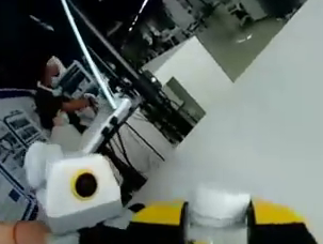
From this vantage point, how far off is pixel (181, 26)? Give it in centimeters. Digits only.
508.6
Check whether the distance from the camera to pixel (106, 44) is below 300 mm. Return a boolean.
false
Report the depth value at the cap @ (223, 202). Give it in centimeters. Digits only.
10.6
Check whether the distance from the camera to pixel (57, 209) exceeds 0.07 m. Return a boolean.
true
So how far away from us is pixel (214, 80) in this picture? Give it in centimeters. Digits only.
190.5
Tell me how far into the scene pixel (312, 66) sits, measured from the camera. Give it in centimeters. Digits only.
30.2
